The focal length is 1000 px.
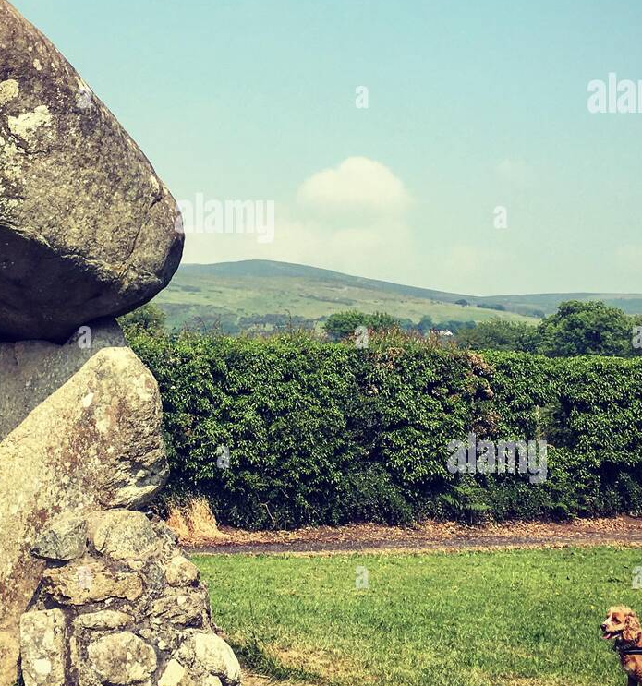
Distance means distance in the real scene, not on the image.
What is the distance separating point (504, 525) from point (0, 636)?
651 inches

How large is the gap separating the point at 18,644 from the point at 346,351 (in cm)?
1426

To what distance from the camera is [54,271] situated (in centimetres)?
947

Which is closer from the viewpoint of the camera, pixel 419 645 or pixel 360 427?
pixel 419 645

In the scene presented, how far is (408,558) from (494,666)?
319 inches

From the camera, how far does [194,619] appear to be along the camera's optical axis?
31.6ft

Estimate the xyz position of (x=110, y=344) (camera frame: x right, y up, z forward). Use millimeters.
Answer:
(-2250, -22, 10533)

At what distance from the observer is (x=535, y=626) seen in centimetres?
1489

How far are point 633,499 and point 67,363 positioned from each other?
18.1m

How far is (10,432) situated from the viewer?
10260 mm

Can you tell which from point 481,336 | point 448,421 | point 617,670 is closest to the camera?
point 617,670

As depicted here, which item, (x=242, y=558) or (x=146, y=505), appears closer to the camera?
(x=146, y=505)

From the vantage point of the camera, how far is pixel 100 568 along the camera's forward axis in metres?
9.34

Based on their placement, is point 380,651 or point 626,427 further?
point 626,427

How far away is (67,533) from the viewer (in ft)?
31.4

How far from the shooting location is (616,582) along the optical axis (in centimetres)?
1862

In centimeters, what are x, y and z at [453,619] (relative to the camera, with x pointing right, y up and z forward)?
(189, -401, 1519)

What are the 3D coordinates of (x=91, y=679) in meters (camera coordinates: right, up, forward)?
(-2.05, -2.98, 8.99)

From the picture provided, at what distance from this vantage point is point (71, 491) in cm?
996

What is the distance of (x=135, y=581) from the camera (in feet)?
30.7

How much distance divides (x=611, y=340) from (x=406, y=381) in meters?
47.9

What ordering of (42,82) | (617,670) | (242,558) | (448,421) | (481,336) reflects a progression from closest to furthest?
1. (42,82)
2. (617,670)
3. (242,558)
4. (448,421)
5. (481,336)

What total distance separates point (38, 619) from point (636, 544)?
16.9 metres
